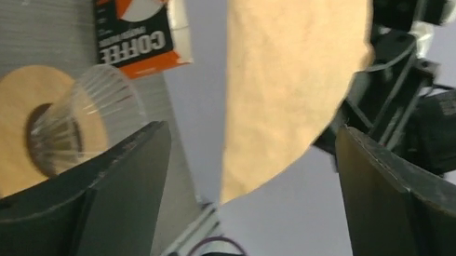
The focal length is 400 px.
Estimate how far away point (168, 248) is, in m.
0.671
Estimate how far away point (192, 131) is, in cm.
87.6
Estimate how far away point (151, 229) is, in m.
0.126
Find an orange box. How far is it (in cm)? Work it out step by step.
Position in the image: (142, 34)
Edge pixels: (96, 35), (186, 18)
Apparent span = √((186 - 96)² + (35 - 18)²) = 92 px
Real span ≈ 14.2 cm
Distance from the camera = focal length · real span / apparent span = 400 · 14.2 / 92 = 61.7 cm
